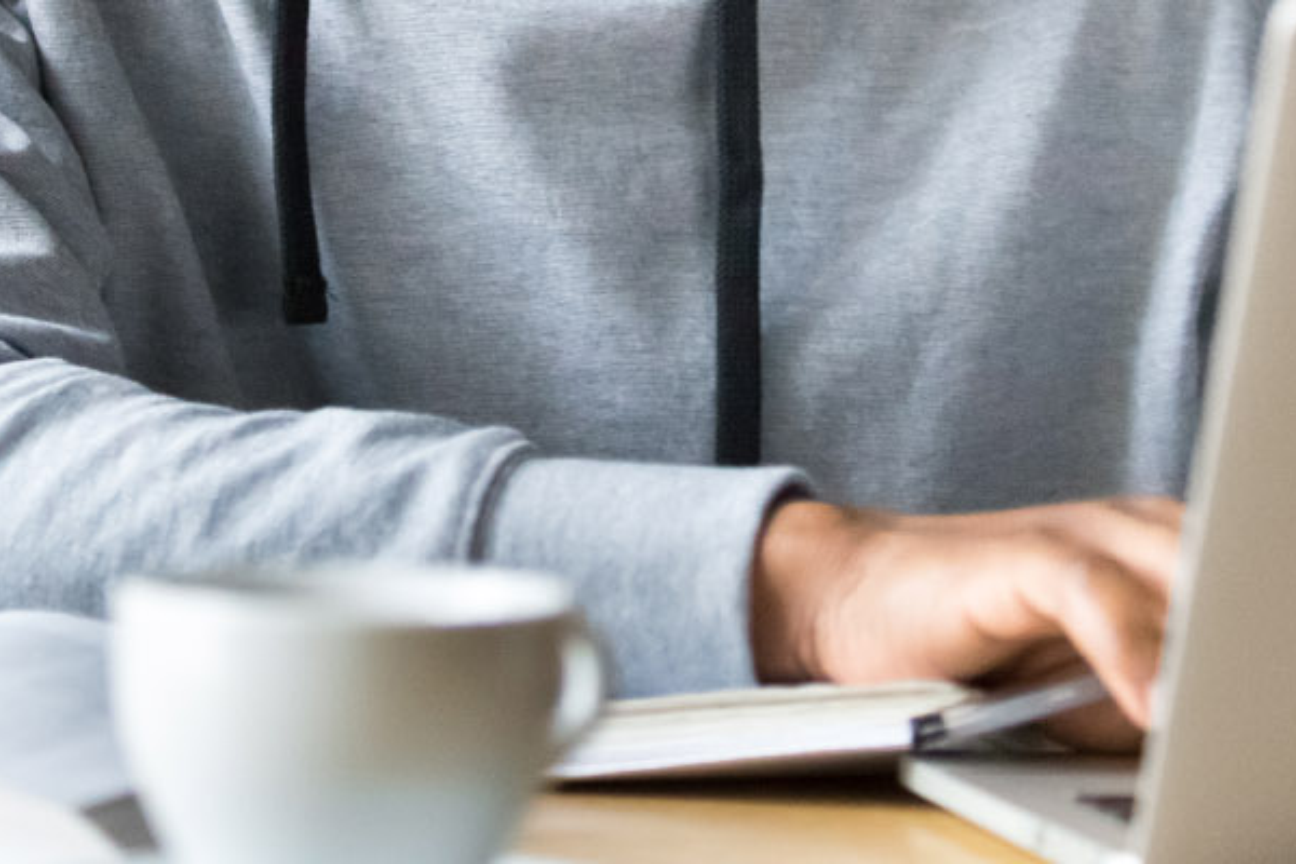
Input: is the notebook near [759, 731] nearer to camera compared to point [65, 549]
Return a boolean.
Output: True
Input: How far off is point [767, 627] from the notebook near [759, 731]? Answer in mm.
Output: 122 mm.
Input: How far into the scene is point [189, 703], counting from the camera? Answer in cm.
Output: 89.2 cm.
